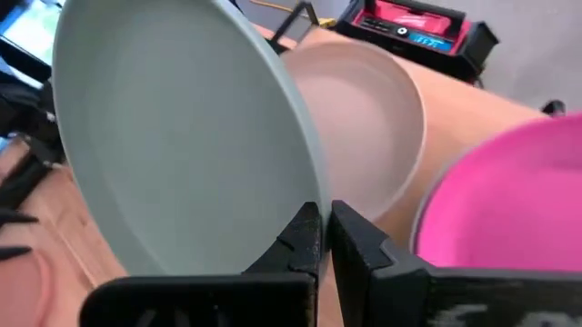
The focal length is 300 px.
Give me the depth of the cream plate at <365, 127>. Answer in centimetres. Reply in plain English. The cream plate at <365, 127> is at a depth of 27.2 centimetres.
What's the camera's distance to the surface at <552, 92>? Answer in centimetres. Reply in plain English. The camera is separated from the surface at <552, 92> by 113.7 centimetres.
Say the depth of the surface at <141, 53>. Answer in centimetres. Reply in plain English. Measured from the camera, the surface at <141, 53> is 13.5 centimetres away.
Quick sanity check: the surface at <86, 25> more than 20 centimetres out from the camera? no
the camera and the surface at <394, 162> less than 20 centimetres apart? no
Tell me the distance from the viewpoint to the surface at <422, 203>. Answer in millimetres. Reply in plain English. The distance between the lens and the surface at <422, 203> is 212 millimetres.
